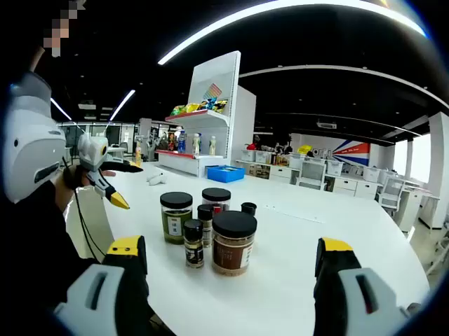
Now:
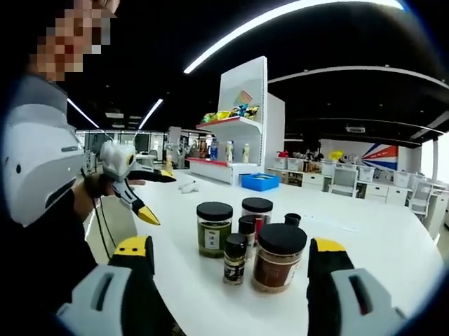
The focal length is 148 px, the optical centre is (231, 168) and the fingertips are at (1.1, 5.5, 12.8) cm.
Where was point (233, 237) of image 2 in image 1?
[190, 222]
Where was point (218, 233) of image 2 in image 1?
[179, 220]
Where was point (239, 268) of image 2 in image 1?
[198, 251]
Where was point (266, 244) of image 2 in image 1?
[219, 228]
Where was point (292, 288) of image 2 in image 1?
[249, 271]
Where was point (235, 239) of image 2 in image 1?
[192, 224]
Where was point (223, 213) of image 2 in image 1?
[184, 202]
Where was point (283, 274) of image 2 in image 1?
[236, 257]
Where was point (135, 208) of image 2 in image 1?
[107, 194]
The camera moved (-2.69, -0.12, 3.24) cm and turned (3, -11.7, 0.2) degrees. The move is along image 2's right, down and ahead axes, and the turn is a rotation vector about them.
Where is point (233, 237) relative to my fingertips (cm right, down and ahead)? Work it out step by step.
In image 1: (190, 222)
Lens distortion: too large to triangulate
Depth ≈ 22.9 cm
Right of the camera ≈ 0.3 cm
Down from the camera ≈ 11.5 cm
From the fingertips = (right, down, depth) − fingertips = (0.3, 11.5, 22.9) − (1.1, 5.5, 12.8) = (-0.8, 6.0, 10.1) cm
If I closed now, would that point be between the fingertips? no
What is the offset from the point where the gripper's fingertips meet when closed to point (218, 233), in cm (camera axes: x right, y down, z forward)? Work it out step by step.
In image 1: (179, 220)
Lens distortion: small
Without the rotation = (179, 220) rotated by (-3, 11.7, -0.2) degrees = (211, 226)
Shift in x = 211 − 218 = -7 px, too small to triangulate
Depth ≈ 30.0 cm
Right of the camera ≈ -2.9 cm
Down from the camera ≈ 14.2 cm
From the fingertips = (right, down, depth) − fingertips = (-2.9, 14.2, 30.0) − (1.1, 5.5, 12.8) = (-4.0, 8.7, 17.2) cm
If I closed now, would that point be between the fingertips? no
